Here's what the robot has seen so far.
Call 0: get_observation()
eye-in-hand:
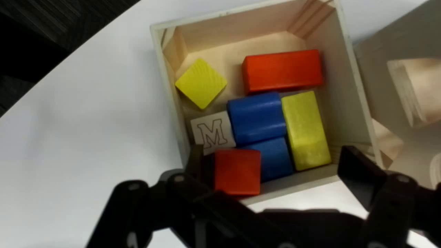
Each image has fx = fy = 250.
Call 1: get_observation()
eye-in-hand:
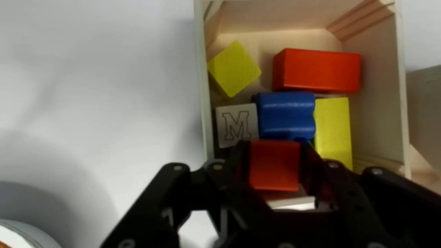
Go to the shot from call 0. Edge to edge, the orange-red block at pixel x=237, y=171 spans 3cm.
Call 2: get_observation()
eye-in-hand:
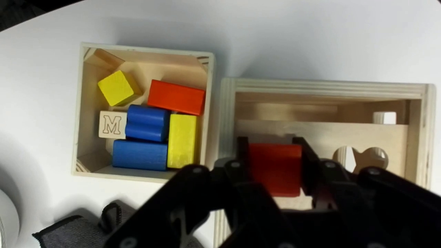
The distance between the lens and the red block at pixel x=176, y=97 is 28cm.
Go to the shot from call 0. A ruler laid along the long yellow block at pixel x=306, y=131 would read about 6cm.
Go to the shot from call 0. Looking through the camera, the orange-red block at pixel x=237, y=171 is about 17cm away.
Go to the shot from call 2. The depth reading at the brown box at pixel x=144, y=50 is 25cm.
